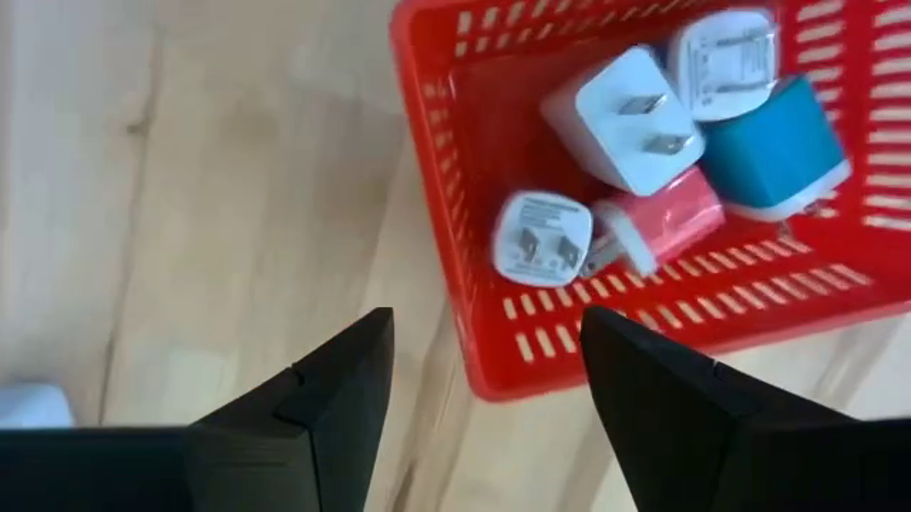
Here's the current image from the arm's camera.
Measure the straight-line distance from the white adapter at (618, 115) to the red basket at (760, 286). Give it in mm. Roughly 82 mm.
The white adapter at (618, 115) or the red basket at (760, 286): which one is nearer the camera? The white adapter.
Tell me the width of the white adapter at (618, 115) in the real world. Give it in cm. Roughly 3.6 cm.
